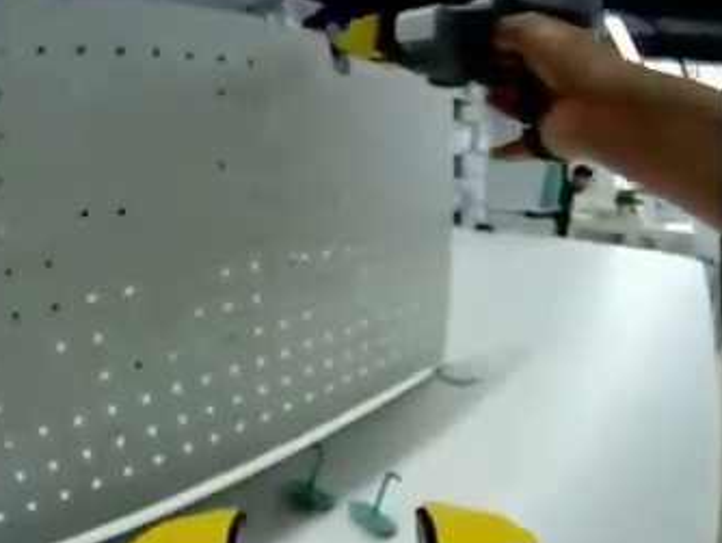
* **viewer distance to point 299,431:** 0.404 metres.
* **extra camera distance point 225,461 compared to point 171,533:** 0.261 metres.
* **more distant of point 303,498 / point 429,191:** Point 429,191.
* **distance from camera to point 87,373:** 0.248 metres.
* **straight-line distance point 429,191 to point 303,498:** 0.345 metres.
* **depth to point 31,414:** 0.219 metres.
